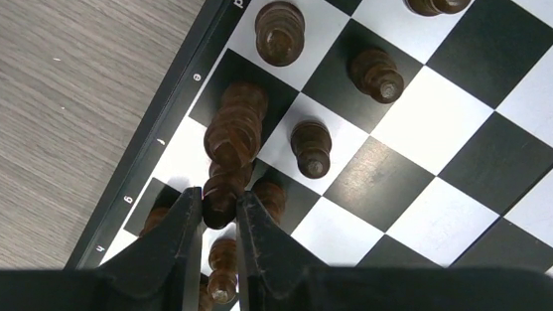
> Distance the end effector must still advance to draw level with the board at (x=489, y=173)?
around 14 mm
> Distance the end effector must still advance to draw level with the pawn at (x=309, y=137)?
around 18 mm
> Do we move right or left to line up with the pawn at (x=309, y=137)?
right
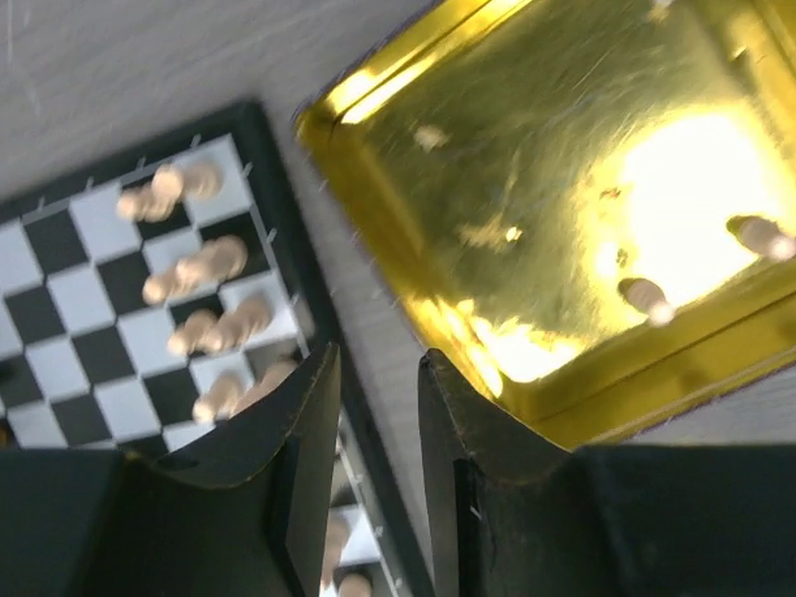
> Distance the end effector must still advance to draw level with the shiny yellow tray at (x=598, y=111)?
around 121 mm
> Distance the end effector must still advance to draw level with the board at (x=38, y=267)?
around 116 mm
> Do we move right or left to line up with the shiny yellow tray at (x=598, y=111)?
right
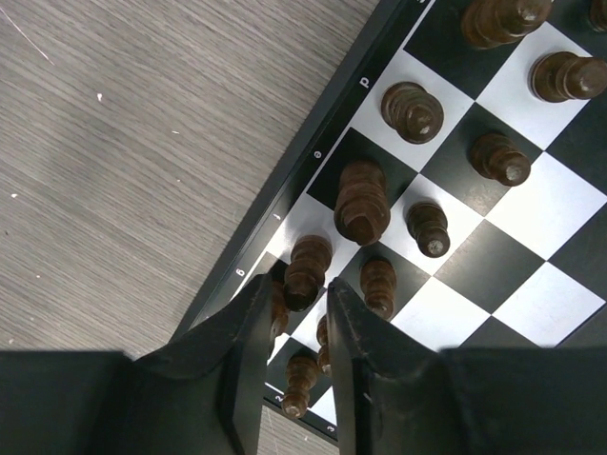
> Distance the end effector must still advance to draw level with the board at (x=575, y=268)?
around 10 mm
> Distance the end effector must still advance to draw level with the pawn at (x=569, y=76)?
around 28 mm
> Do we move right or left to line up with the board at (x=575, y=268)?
right
